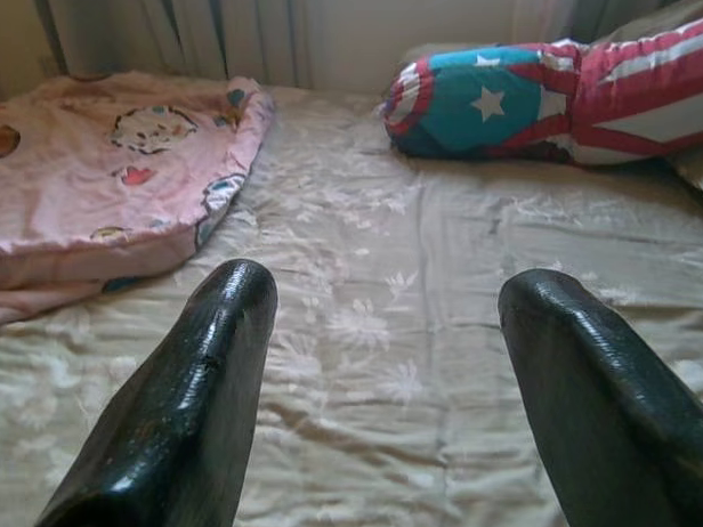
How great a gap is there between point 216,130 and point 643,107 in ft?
2.81

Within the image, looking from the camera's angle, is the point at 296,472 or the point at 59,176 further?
the point at 59,176

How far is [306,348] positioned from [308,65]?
1015mm

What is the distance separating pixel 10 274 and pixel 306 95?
91.2 cm

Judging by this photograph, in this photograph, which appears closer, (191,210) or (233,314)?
(233,314)

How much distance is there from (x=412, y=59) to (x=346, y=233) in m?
0.58

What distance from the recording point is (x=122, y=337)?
548mm

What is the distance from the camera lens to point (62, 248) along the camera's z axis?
57.2 centimetres

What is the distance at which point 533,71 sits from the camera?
2.993ft

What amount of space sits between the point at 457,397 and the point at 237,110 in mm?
824

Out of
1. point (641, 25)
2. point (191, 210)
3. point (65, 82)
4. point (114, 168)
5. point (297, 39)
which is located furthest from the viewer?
point (297, 39)

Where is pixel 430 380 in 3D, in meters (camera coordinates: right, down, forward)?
(0.091, 0.136, 0.529)

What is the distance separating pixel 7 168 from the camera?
809 mm

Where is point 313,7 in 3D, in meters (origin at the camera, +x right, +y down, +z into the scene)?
(-0.103, -0.685, 1.217)

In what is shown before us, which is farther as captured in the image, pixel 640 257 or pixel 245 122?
pixel 245 122

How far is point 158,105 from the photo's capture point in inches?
41.50

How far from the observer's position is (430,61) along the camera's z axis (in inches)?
37.35

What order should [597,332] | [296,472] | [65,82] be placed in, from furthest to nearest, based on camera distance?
[65,82], [296,472], [597,332]

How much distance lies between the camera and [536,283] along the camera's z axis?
0.297ft

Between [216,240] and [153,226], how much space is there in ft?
0.33

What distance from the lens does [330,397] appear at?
1.648 feet

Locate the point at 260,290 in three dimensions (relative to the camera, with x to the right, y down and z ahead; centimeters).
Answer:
(-1.9, 0.6, 9.6)

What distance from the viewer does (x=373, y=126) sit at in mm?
1146
